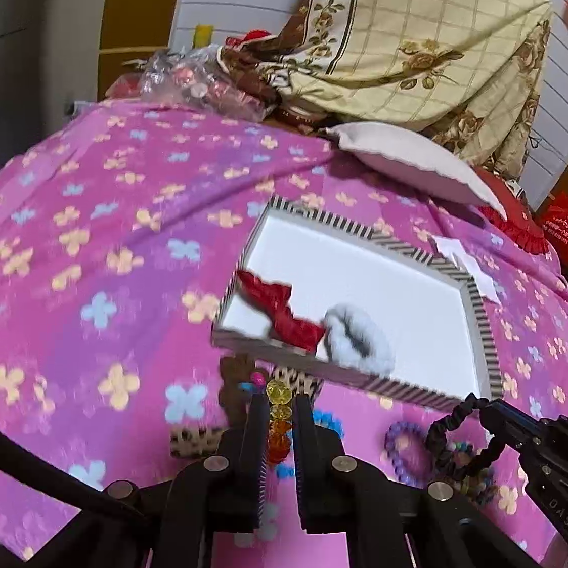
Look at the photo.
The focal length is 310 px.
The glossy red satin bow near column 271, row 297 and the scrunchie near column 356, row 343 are 0.094 metres apart.
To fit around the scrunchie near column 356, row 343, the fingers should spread 0.063 metres.
